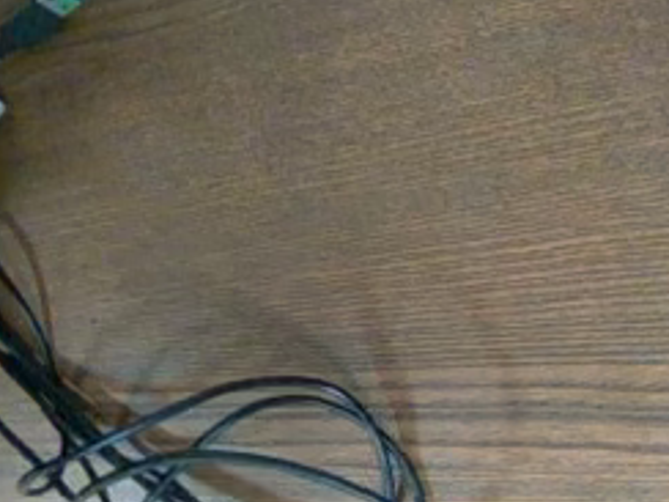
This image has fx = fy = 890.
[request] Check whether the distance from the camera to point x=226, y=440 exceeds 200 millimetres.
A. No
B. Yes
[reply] B. Yes
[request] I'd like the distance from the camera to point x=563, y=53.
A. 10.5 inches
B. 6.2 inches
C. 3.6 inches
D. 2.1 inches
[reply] A. 10.5 inches
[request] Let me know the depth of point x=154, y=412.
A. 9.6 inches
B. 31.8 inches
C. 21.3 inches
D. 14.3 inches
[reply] D. 14.3 inches
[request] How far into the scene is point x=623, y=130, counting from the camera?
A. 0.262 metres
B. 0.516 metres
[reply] A. 0.262 metres
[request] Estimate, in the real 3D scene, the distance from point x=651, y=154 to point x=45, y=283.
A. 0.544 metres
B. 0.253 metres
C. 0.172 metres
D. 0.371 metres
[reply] B. 0.253 metres
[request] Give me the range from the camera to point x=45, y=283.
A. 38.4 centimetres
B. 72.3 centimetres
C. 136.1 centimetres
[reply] A. 38.4 centimetres
